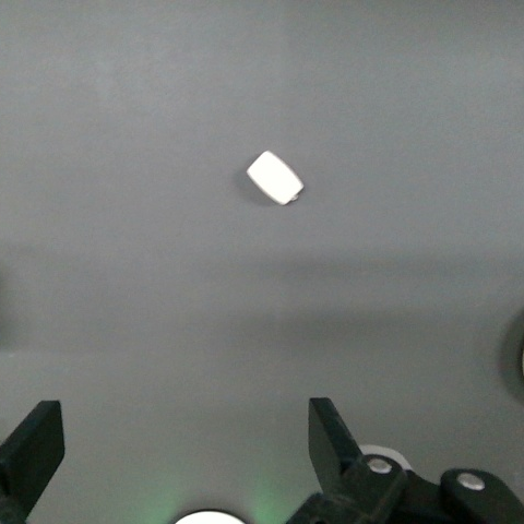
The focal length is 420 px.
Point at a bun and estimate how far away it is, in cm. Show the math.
Pixel: (275, 177)
Edge pixels: (255, 159), (295, 199)
Span in pixels = sqrt((295 - 255)^2 + (199 - 159)^2) = 57 px
True span: about 6.7 cm
Depth = focal length * true span / span in pixels = 420 * 6.7 / 57 = 49.4 cm
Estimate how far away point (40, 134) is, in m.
0.52
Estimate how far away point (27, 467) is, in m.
0.12
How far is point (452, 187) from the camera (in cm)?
51.0
